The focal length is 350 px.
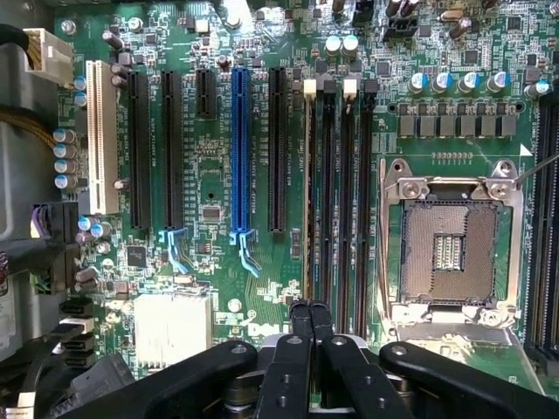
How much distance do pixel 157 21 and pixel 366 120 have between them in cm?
13.3

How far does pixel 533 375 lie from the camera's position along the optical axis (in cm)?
18.9

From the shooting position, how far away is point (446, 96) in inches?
7.28

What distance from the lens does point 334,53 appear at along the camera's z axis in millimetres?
187

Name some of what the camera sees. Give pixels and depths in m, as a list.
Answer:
- square metal processor socket [450, 245]: 0.190 m
- ram [310, 193]: 0.195 m

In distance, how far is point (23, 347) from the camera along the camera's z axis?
0.662 ft

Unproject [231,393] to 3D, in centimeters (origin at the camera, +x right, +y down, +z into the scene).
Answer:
(-1.3, 5.0, 9.5)

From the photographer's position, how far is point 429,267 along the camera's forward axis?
191 mm

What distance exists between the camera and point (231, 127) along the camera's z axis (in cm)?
19.8

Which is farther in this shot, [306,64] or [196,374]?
[306,64]

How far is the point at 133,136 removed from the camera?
197mm

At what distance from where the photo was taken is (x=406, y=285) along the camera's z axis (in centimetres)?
19.3

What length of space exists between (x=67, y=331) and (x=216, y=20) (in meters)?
0.201

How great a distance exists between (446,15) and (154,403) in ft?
0.701

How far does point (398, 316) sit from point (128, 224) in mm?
168

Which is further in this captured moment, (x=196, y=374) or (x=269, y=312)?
(x=269, y=312)

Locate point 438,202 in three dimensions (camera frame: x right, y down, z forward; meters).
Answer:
(0.087, -0.006, 0.187)
